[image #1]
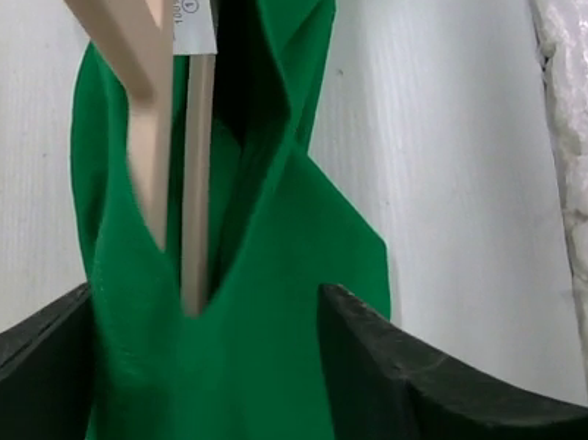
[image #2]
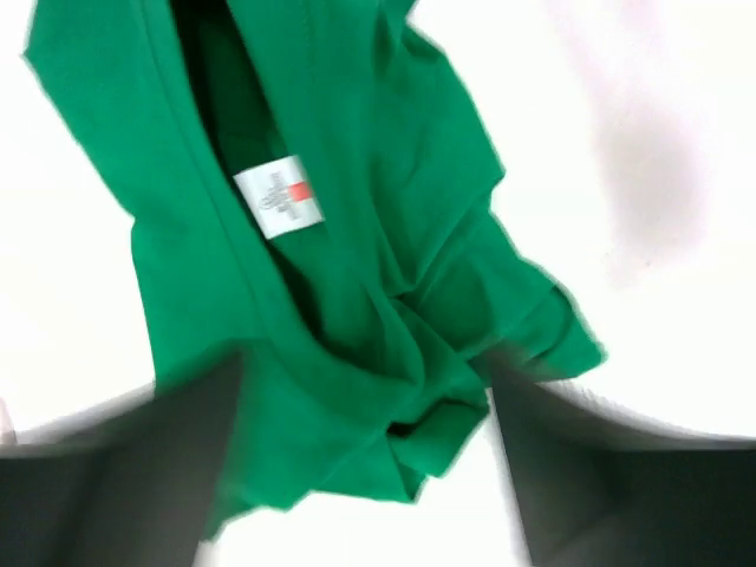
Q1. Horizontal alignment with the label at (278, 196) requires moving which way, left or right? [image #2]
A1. left

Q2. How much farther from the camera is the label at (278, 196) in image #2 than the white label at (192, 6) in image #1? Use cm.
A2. 3.1cm

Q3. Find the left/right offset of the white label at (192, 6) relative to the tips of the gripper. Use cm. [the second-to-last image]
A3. left: 0.4cm

